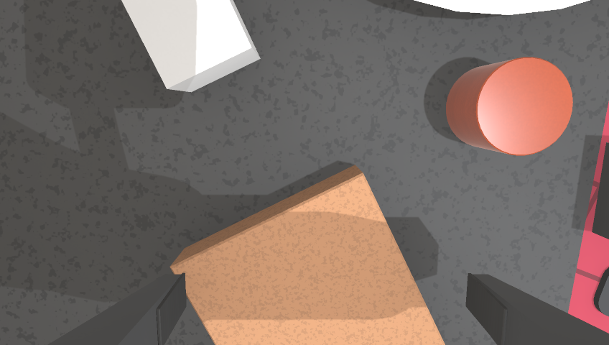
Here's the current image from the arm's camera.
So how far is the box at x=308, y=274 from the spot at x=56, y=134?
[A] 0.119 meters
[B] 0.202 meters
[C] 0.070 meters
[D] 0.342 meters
[A]
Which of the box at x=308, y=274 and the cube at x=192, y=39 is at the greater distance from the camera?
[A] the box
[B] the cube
[A]
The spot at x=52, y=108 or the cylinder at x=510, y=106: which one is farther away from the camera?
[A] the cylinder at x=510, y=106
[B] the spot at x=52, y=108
[B]
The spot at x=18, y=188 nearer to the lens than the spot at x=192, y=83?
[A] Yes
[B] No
[B]
